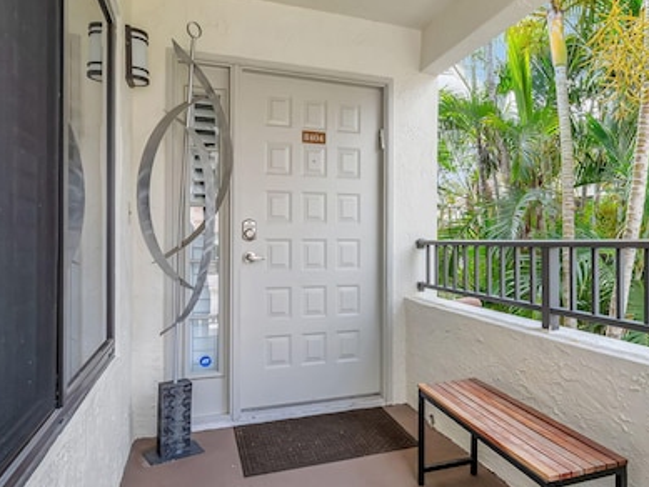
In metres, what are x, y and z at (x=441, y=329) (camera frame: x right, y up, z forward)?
(0.67, -0.49, 2.53)

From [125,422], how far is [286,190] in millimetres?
1482

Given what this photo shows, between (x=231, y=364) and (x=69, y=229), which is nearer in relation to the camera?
(x=69, y=229)

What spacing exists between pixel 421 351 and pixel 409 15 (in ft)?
6.96

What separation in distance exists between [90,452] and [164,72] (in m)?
1.96

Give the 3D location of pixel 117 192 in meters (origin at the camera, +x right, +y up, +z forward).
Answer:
(-0.90, 0.23, 2.20)

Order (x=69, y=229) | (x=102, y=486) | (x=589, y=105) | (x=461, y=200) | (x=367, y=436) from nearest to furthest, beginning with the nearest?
(x=69, y=229) < (x=102, y=486) < (x=367, y=436) < (x=589, y=105) < (x=461, y=200)

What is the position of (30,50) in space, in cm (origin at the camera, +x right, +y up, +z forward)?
(-62, 42, 110)

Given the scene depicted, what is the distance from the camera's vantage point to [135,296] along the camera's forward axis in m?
2.66

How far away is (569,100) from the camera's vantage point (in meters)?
3.33

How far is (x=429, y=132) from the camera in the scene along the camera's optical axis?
3.07 meters

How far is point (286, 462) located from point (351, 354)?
85 centimetres

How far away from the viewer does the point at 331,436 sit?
2.57 m

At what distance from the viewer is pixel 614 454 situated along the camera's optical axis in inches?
52.0

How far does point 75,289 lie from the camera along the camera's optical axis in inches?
60.3

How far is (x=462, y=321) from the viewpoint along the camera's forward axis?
2.31 meters

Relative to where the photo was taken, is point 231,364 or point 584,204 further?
point 584,204

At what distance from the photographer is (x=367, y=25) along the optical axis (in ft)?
9.73

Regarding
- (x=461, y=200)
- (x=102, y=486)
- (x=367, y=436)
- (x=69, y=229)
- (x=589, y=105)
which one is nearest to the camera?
(x=69, y=229)

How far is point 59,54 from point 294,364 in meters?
2.10

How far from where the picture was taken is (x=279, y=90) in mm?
2905

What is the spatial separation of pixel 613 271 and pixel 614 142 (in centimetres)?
94

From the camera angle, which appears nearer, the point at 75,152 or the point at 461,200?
the point at 75,152
